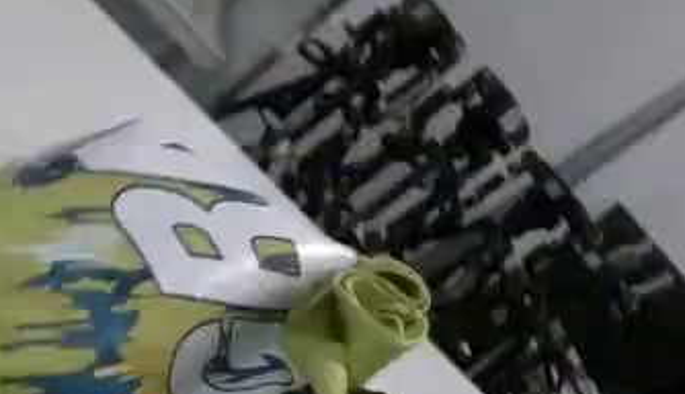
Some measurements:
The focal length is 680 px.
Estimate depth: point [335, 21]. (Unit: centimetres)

~147.8 centimetres

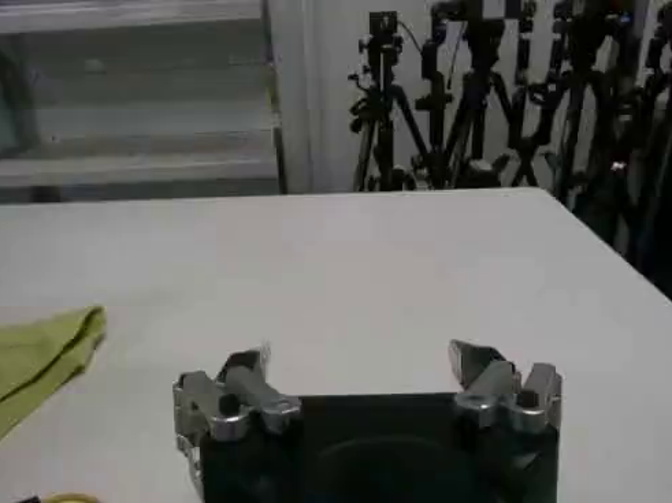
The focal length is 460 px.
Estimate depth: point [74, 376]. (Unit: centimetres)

~34.9 centimetres

